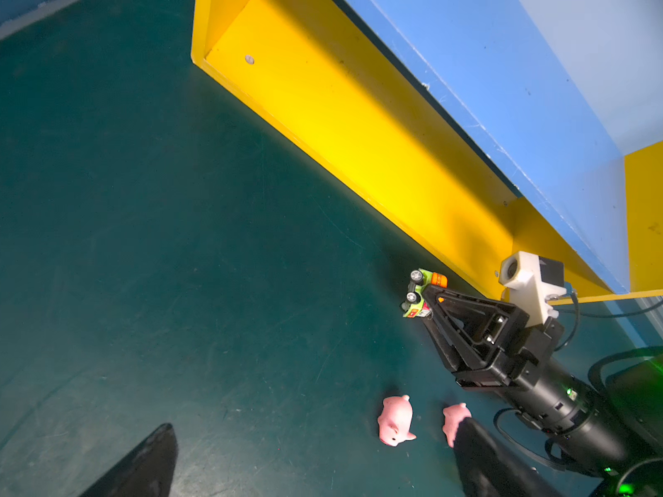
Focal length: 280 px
The pig @ (398, 411) is on the left or the right of the end effector? Tell me briefly. Right, I think.
In the direction the gripper is pointing, how far off is the pig @ (398, 411)? A rough figure will do. Tell me briefly. 13 cm.
